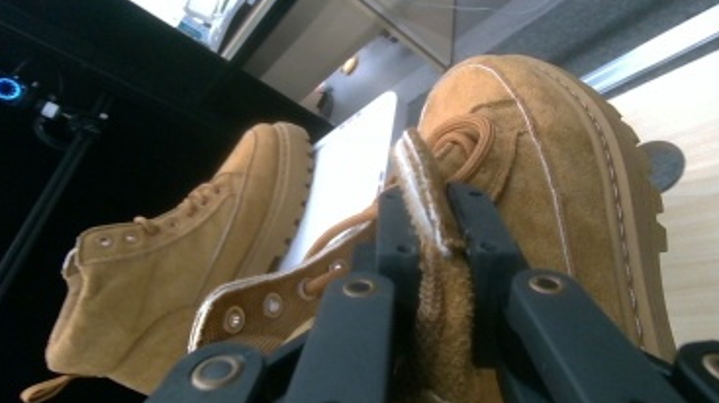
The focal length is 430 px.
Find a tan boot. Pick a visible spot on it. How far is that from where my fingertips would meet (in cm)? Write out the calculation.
Where the fingertips would meet: pixel (424, 214), depth ≈ 11.2 cm
Tan boot: pixel (145, 267), depth ≈ 29.3 cm
Forward = object depth - fingertip depth = 29.3 - 11.2 = 18.1 cm
Right of the fingertips ≈ -17.8 cm
Down from the fingertips ≈ 4.7 cm
Straight-line distance = sqrt(forward^2 + right^2 + down^2) = sqrt(18.1^2 + (-17.8)^2 + 4.7^2) = 25.8 cm
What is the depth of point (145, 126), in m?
1.22
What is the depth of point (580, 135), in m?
0.15
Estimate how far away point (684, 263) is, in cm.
29.2
